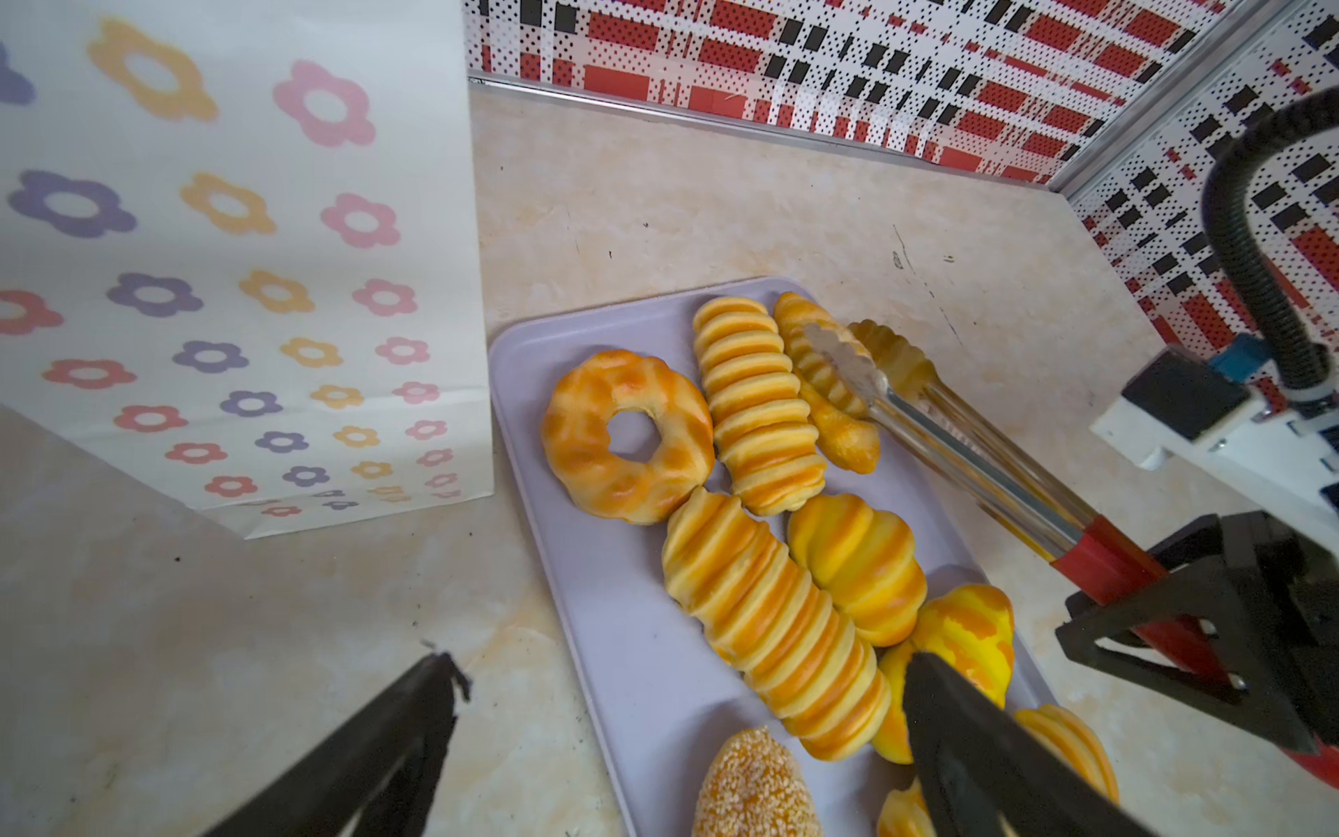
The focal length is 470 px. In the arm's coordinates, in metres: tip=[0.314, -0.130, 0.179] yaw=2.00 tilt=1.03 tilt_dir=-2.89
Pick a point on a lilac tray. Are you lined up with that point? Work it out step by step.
Lilac tray: at (667, 699)
Where the gripper would land if lowered vertically: (576, 701)
Offset right in the image ~ 0.047 m
Offset up in the image ~ 0.001 m
Image right, in the arm's axes = (cos(yaw), sin(yaw)) = (cos(2.00), sin(2.00)) = (-0.416, 0.909)
Image up, in the arm's axes = (-sin(yaw), cos(yaw)) = (-0.909, -0.416)
Move = offset right * image right + offset up * image up = 0.047 * (-0.416, 0.909) + 0.001 * (-0.909, -0.416) = (-0.020, 0.042) m
New position = tip + move = (0.314, -0.130) + (-0.020, 0.042) = (0.294, -0.088) m
Length of the move = sqrt((-0.020)**2 + 0.042**2) = 0.047 m
Lined up (within 0.02 m)? 0.047 >= 0.02, so no
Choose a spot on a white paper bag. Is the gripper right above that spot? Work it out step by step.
White paper bag: at (244, 303)
Where the gripper would land if lowered vertically: (576, 701)
Offset right in the image ~ -0.105 m
Offset up in the image ~ 0.075 m
Image right, in the arm's axes = (cos(yaw), sin(yaw)) = (cos(2.00), sin(2.00)) = (-0.416, 0.909)
Image up, in the arm's axes = (-sin(yaw), cos(yaw)) = (-0.909, -0.416)
Move = offset right * image right + offset up * image up = -0.105 * (-0.416, 0.909) + 0.075 * (-0.909, -0.416) = (-0.024, -0.127) m
New position = tip + move = (0.314, -0.130) + (-0.024, -0.127) = (0.290, -0.257) m
Length of the move = sqrt((-0.024)**2 + (-0.127)**2) = 0.129 m
Lined up (within 0.02 m)? 0.129 >= 0.02, so no
